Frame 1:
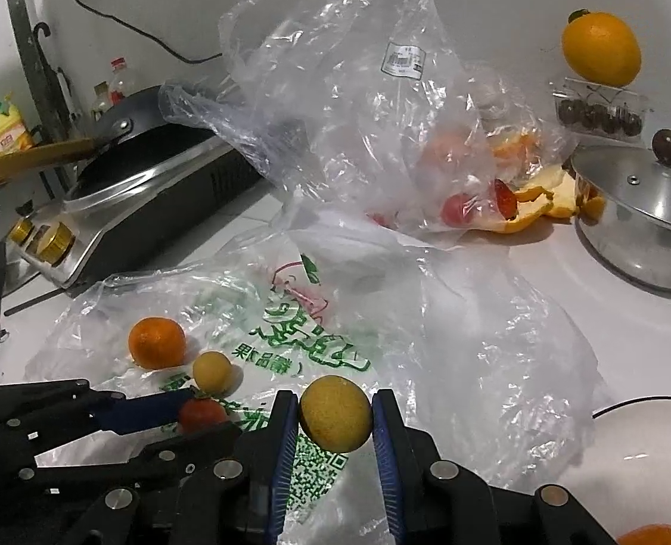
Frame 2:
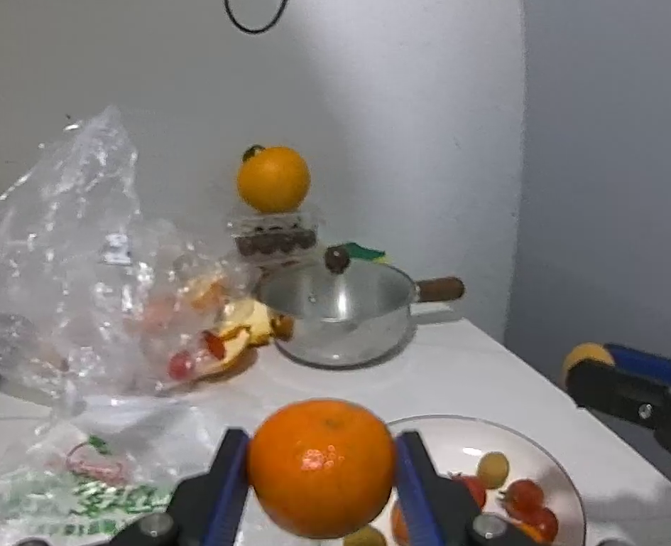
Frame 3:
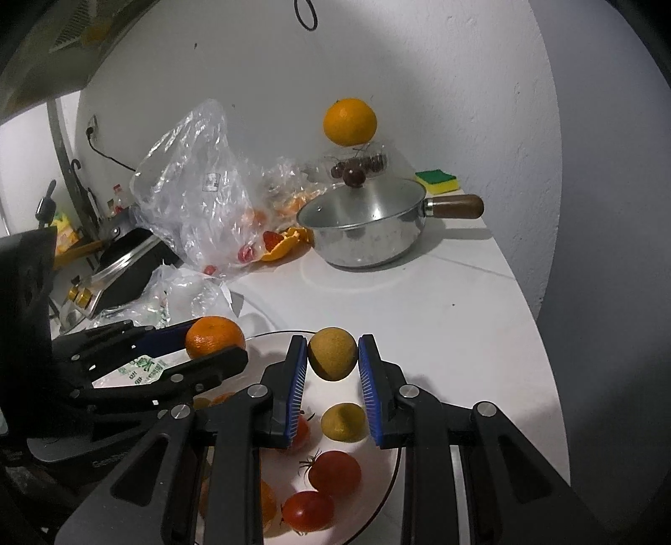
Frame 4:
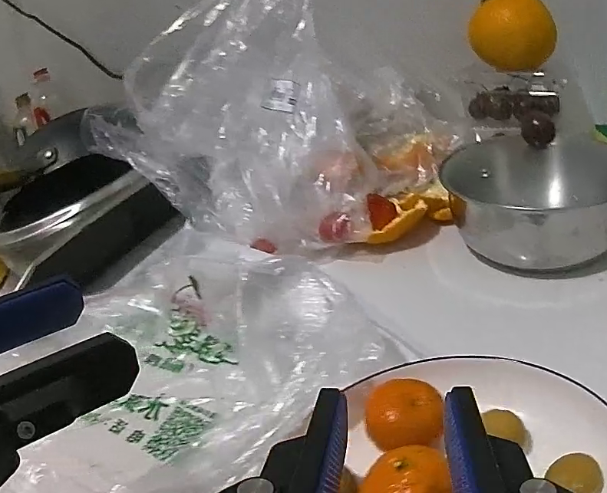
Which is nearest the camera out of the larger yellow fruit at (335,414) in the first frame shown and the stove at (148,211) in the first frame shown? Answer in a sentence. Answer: The nearer to the camera, of the larger yellow fruit at (335,414) in the first frame shown and the stove at (148,211) in the first frame shown, is the larger yellow fruit.
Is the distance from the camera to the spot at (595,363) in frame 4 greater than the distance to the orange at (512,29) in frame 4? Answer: No.
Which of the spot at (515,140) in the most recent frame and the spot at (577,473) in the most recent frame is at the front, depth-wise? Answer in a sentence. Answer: For the spot at (515,140) in the most recent frame versus the spot at (577,473) in the most recent frame, closer to the camera is the spot at (577,473) in the most recent frame.
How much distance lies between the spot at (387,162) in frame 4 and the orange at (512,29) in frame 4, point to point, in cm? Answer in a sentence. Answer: The real-world distance between the spot at (387,162) in frame 4 and the orange at (512,29) in frame 4 is approximately 19.3 cm.
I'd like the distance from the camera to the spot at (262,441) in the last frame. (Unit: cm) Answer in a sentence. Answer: The spot at (262,441) in the last frame appears at a camera distance of 22.9 cm.
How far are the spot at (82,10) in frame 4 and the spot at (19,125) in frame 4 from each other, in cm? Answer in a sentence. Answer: The 3D distance between the spot at (82,10) in frame 4 and the spot at (19,125) in frame 4 comes to 28.8 cm.
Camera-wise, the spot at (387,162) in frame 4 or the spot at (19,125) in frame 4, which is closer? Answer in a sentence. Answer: Of the spot at (387,162) in frame 4 and the spot at (19,125) in frame 4, the shallower in depth is the spot at (387,162) in frame 4.
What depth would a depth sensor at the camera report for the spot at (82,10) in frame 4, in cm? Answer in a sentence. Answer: The estimated depth of the spot at (82,10) in frame 4 from the camera is 78.2 cm.
